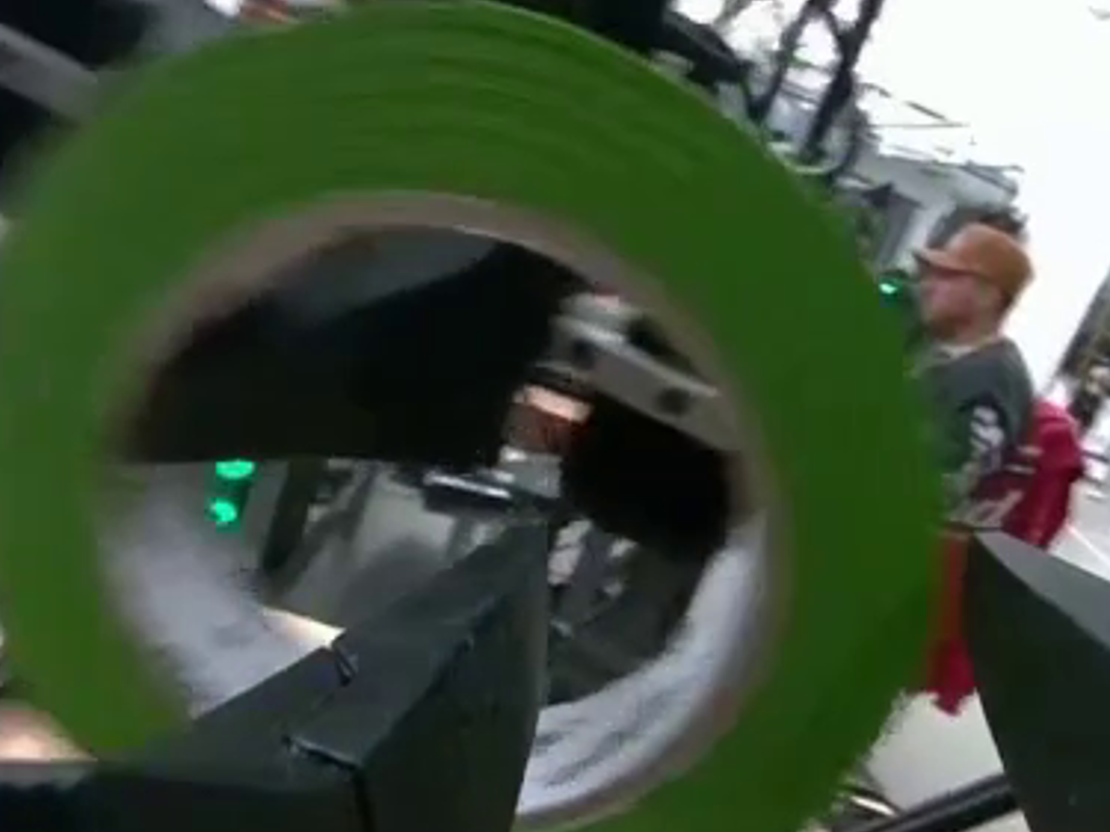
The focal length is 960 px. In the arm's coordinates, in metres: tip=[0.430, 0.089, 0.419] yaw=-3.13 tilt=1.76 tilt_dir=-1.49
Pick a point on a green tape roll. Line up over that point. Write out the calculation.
Green tape roll: pixel (451, 99)
Where the gripper would land: (751, 615)
Offset right in the image ≈ -0.048 m
Offset up in the image ≈ -0.009 m (measured in the arm's xy plane; from this camera angle, the point appears above the landing spot)
Image right, in the arm's axes = (cos(yaw), sin(yaw)) = (cos(-3.13), sin(-3.13)) = (-1.000, -0.012)
Image up, in the arm's axes = (-sin(yaw), cos(yaw)) = (0.012, -1.000)
Move = offset right * image right + offset up * image up = -0.048 * (-1.000, -0.012) + (-0.009) * (0.012, -1.000) = (0.048, 0.010) m
Target = tip + move = (0.430, 0.089) + (0.048, 0.010) = (0.478, 0.099) m
Length of the move = sqrt(0.048^2 + 0.010^2) = 0.049 m
Lined up to begin with (within 0.02 m)? 0.049 >= 0.02, so no
